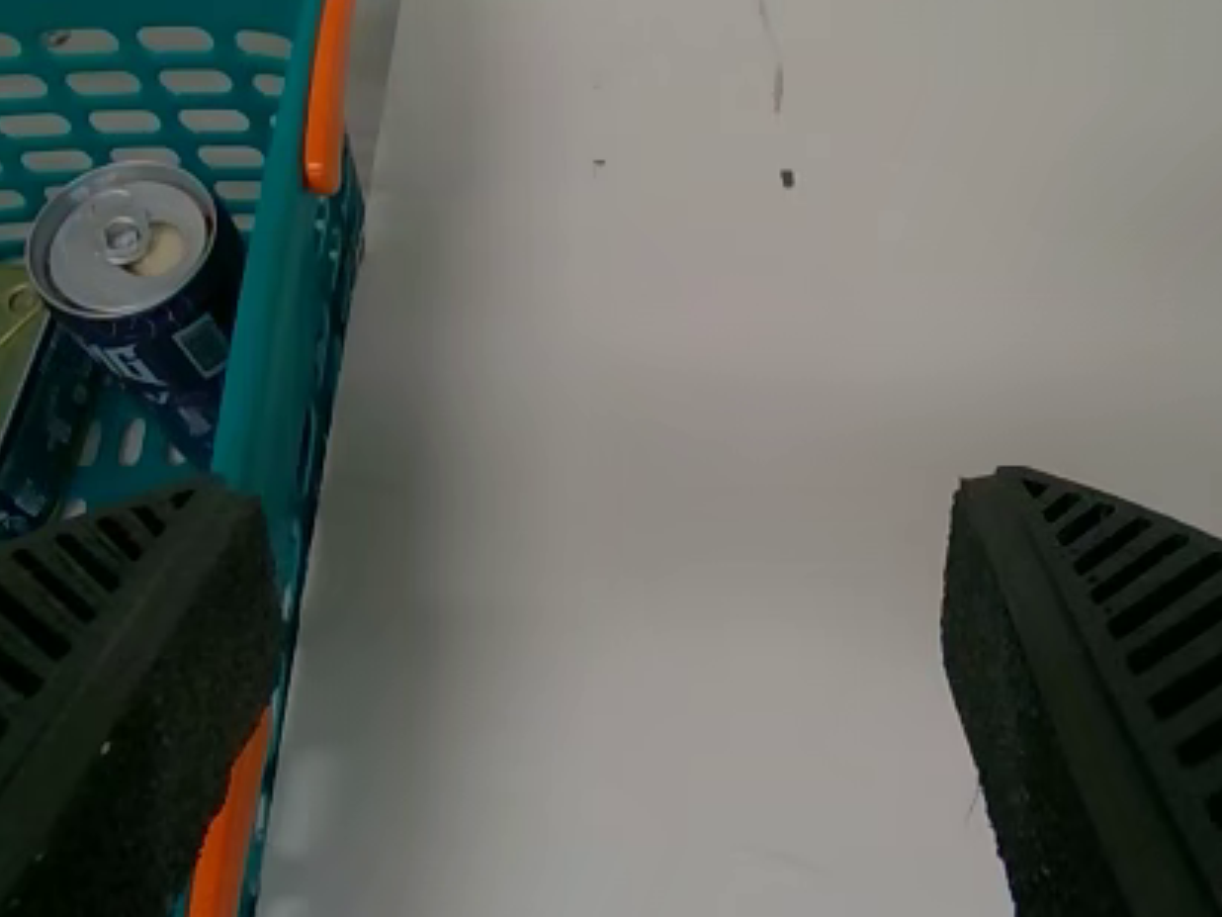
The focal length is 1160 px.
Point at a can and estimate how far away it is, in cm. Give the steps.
Location: (137, 256)
Opposite edges: (99, 360), (236, 232)
Size in the image = √((236 - 99)² + (360 - 232)²) = 187 px
Real size ≈ 5.4 cm
Depth = focal length · real size / size in the image = 1160 · 5.4 / 187 = 33.5 cm
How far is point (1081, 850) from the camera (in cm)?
8.0
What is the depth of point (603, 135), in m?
0.366
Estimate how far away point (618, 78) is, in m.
0.376
